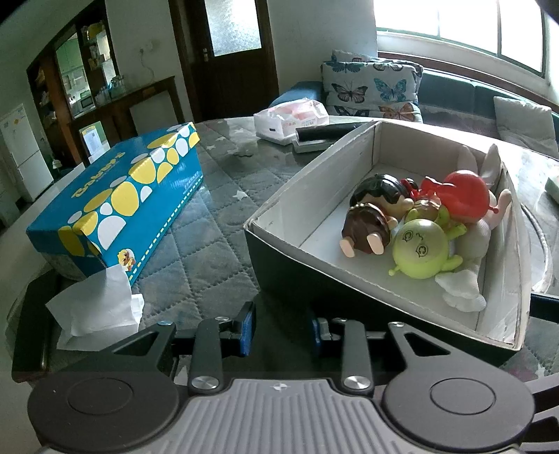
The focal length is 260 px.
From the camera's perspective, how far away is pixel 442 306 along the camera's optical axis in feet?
0.57

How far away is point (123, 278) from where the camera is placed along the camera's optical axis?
0.20 metres

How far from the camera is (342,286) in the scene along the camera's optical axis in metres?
0.13

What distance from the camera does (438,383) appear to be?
53mm

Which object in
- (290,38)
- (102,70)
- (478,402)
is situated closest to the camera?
(478,402)

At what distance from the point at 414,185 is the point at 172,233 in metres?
0.27

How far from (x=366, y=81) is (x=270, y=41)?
84.2 centimetres

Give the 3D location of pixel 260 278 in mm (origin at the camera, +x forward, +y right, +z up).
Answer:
(201, -17, -25)

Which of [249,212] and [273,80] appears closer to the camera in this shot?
[249,212]

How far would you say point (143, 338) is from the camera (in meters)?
0.08

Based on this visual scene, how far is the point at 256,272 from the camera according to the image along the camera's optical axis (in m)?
0.20

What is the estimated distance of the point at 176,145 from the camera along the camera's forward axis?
0.926 ft

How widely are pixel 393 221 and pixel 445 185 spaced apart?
5.6 cm

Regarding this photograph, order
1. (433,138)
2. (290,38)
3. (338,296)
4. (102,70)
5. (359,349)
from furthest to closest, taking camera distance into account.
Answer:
(102,70)
(290,38)
(433,138)
(338,296)
(359,349)

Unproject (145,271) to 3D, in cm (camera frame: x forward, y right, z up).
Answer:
(25.1, -14.7, -2.8)

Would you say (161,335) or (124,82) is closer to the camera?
(161,335)

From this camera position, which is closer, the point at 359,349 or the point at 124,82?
the point at 359,349

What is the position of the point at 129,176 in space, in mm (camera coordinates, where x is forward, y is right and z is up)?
(216, -149, 68)

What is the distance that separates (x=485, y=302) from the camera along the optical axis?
15.7 cm

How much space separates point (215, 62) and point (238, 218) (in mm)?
2333

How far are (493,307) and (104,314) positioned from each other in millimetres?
324

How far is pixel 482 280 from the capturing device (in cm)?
18.4

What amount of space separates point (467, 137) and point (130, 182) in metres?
0.64
